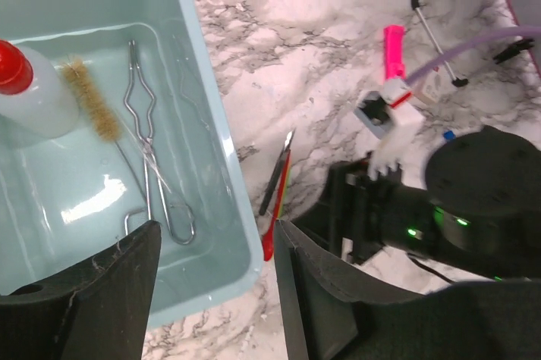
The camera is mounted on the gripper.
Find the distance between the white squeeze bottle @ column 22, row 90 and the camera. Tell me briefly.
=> Looks like 24.5 cm.
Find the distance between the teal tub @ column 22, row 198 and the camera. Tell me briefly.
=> Looks like 32.8 cm.
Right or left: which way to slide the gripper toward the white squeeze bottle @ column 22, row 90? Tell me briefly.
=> Should be left.
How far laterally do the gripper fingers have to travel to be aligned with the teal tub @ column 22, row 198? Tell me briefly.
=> 20.5 cm to the left, approximately.
